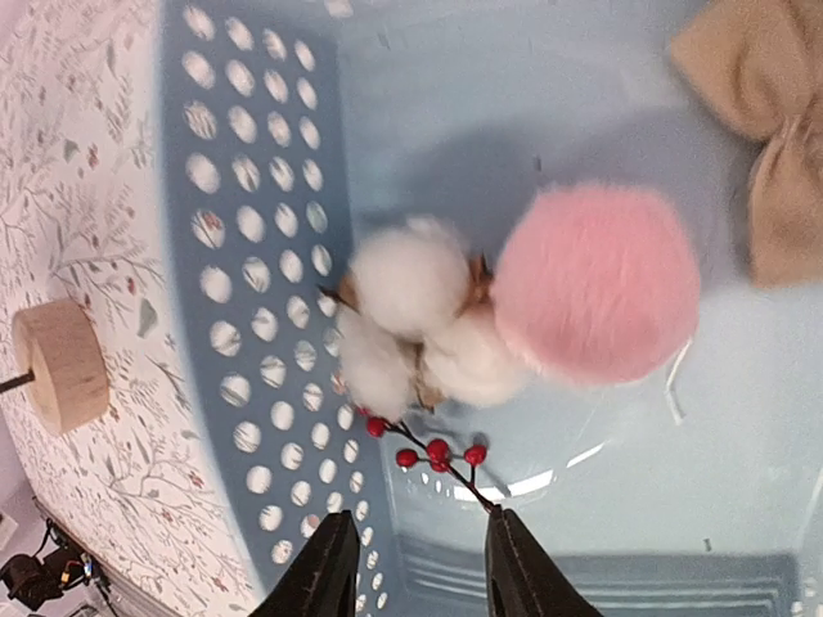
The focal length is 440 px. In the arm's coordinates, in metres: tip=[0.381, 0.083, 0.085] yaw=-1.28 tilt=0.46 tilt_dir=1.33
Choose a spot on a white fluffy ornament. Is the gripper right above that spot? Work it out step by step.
White fluffy ornament: pixel (470, 365)
Spot straight below the gripper: (493, 406)
Gap right in the image: about -0.001 m
Gap up in the image: about 0.027 m
Image right, in the arm's axes = (cos(yaw), sin(yaw)) = (cos(-1.28), sin(-1.28)) = (0.287, -0.958)
Image up, in the arm's axes = (-sin(yaw), cos(yaw)) = (0.958, 0.287)
Move = gap right * image right + gap up * image up = -0.001 * (0.287, -0.958) + 0.027 * (0.958, 0.287) = (0.026, 0.009) m
Goal = tip + move = (0.381, 0.083) + (0.026, 0.009) = (0.407, 0.092) m
Distance to move = sqrt(0.026^2 + 0.009^2) = 0.028 m
Lined up (within 0.02 m)? 0.028 >= 0.02, so no
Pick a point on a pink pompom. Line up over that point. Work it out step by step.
Pink pompom: pixel (596, 292)
Spot straight below the gripper: (493, 406)
Gap right in the image: about 0.033 m
Gap up in the image: about 0.053 m
Image right, in the arm's axes = (cos(yaw), sin(yaw)) = (cos(-1.28), sin(-1.28)) = (0.287, -0.958)
Image up, in the arm's axes = (-sin(yaw), cos(yaw)) = (0.958, 0.287)
Move = gap right * image right + gap up * image up = 0.033 * (0.287, -0.958) + 0.053 * (0.958, 0.287) = (0.060, -0.016) m
Goal = tip + move = (0.381, 0.083) + (0.060, -0.016) = (0.441, 0.067) m
Distance to move = sqrt(0.060^2 + (-0.016)^2) = 0.062 m
Lined up before moving (within 0.02 m)? 0.062 >= 0.02, so no
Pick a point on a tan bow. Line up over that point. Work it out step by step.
Tan bow: pixel (750, 54)
Spot straight below the gripper: (493, 406)
Gap right in the image: about 0.082 m
Gap up in the image: about 0.122 m
Image right, in the arm's axes = (cos(yaw), sin(yaw)) = (cos(-1.28), sin(-1.28)) = (0.287, -0.958)
Image up, in the arm's axes = (-sin(yaw), cos(yaw)) = (0.958, 0.287)
Move = gap right * image right + gap up * image up = 0.082 * (0.287, -0.958) + 0.122 * (0.958, 0.287) = (0.140, -0.044) m
Goal = tip + move = (0.381, 0.083) + (0.140, -0.044) = (0.521, 0.039) m
Distance to move = sqrt(0.140^2 + (-0.044)^2) = 0.147 m
Lined up before moving (within 0.02 m)? 0.147 >= 0.02, so no
